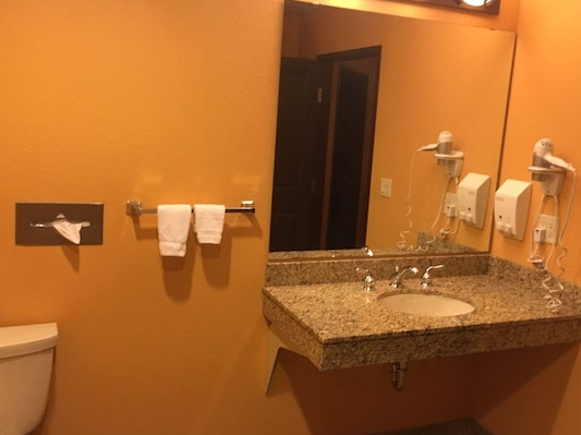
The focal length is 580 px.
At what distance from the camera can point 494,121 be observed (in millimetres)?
2470

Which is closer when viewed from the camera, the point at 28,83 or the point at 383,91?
the point at 28,83

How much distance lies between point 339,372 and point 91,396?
0.98 m

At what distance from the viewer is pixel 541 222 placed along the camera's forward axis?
7.42 ft

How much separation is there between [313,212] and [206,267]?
46 centimetres

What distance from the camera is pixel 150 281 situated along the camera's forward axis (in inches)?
81.2

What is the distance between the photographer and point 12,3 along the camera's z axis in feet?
5.77

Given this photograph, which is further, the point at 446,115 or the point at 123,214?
the point at 446,115

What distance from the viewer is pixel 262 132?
2111mm

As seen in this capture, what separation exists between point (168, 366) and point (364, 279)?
2.70 ft

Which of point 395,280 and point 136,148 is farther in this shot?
point 395,280

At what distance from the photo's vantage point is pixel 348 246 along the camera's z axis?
233 cm

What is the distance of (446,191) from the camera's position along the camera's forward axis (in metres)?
2.52

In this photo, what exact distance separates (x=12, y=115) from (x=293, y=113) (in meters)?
0.94

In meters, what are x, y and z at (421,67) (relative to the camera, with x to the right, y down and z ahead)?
(0.54, -0.62, 2.37)

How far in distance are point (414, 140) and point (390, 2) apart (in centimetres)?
56

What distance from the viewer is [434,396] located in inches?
104

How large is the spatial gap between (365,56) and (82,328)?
143cm

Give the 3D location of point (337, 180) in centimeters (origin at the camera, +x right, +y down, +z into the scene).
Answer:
(18, -15, 228)

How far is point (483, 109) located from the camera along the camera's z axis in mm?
2465

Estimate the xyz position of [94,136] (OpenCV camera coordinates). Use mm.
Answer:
(-642, -265, 1907)
